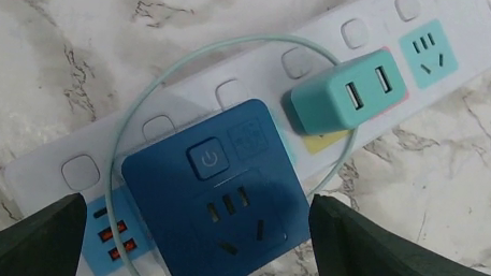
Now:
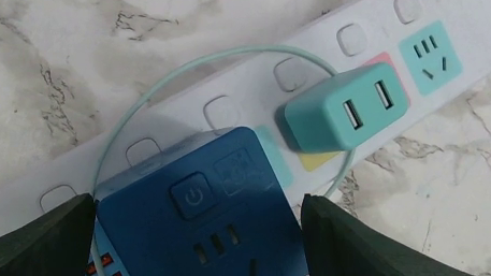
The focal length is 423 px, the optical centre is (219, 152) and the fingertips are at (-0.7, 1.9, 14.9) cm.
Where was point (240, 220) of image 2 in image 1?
[250, 184]
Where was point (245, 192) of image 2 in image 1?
[256, 159]
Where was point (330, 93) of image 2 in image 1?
[333, 76]
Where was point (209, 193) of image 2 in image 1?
[223, 157]
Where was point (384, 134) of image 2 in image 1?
[383, 120]
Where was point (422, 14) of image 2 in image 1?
[421, 13]
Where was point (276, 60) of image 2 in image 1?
[284, 49]
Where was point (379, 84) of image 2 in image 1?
[379, 69]
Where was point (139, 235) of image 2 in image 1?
[158, 189]
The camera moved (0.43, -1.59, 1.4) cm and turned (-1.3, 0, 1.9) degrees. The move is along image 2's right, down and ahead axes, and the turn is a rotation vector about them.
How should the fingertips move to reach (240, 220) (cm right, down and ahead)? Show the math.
Same point in image 1: (250, 184)
Lens distortion: small
With the camera's turn undone = (250, 184) rotated by (1.3, 0, -1.9) degrees = (251, 173)
Disparity in y = 173 - 220 = -47 px
Pixels from centre = 173 - 152 = 21 px
Depth = (focal length × move down - pixels from centre × move ahead) / disparity = (423 × (-1.59) - 21 × 1.4) / (-47) = (-672.57 - 29.4) / (-47) = -701.97 / (-47) = 14.9 cm
Right of the camera = (x - centre x) × depth / focal length = (240 - 219) × 14.9 / 423 = 0.7 cm
Down from the camera = (y - centre y) × depth / focal length = (220 - 152) × 14.9 / 423 = 2.4 cm
Offset = (right, down, depth) - fingertips = (0.7, 2.4, 14.9) - (-0.7, 1.9, 14.9) = (1.4, 0.5, 0.0) cm
Would closing now pinch that exact spot? yes
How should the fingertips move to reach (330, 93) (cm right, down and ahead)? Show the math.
Same point in image 1: (333, 76)
Lens distortion: small
With the camera's turn undone = (333, 76) rotated by (1.3, 0, -1.9) degrees = (331, 62)
Disparity in y = 62 - 93 = -31 px
Pixels from centre = 62 - 152 = -90 px
Depth = (focal length × move down - pixels from centre × move ahead) / disparity = (423 × (-1.59) - (-90) × 1.4) / (-31) = (-672.57 - (-126)) / (-31) = -546.57 / (-31) = 17.6 cm
Right of the camera = (x - centre x) × depth / focal length = (330 - 219) × 17.6 / 423 = 4.6 cm
Down from the camera = (y - centre y) × depth / focal length = (93 - 152) × 17.6 / 423 = -2.5 cm
Offset = (right, down, depth) - fingertips = (4.6, -2.5, 17.6) - (-0.7, 1.9, 14.9) = (5.3, -4.4, 2.7) cm
Would closing now pinch that exact spot? no
